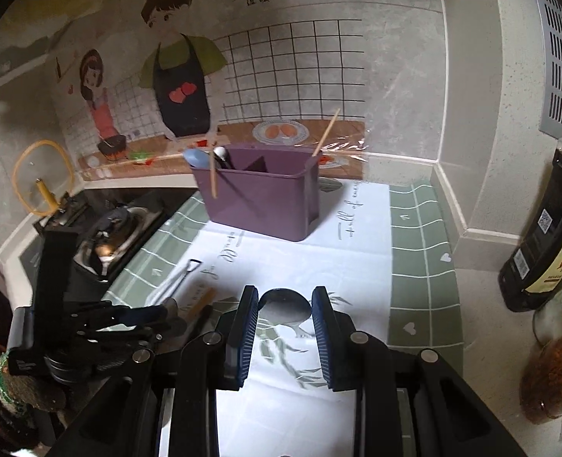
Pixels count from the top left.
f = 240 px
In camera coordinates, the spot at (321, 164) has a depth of 45cm.
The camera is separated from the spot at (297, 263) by 31cm.
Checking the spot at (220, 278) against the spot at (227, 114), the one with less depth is the spot at (220, 278).
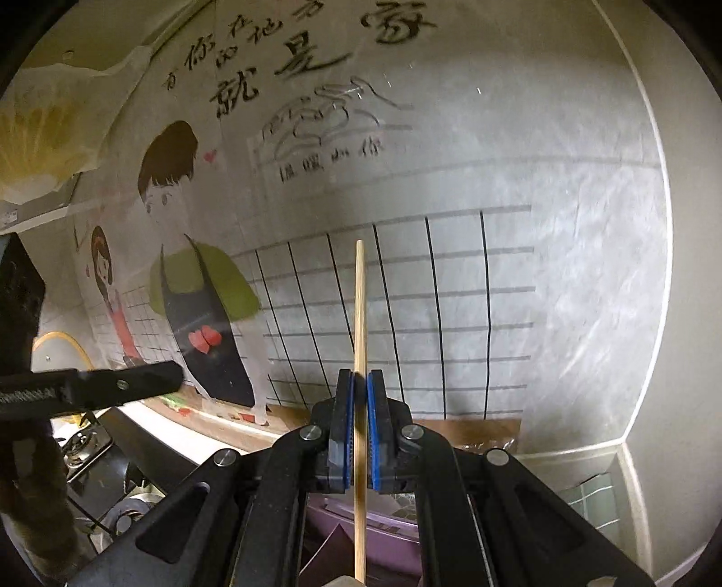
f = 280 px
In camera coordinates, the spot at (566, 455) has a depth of 21cm.
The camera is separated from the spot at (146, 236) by 32cm.
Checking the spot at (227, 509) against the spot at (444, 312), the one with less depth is the spot at (227, 509).
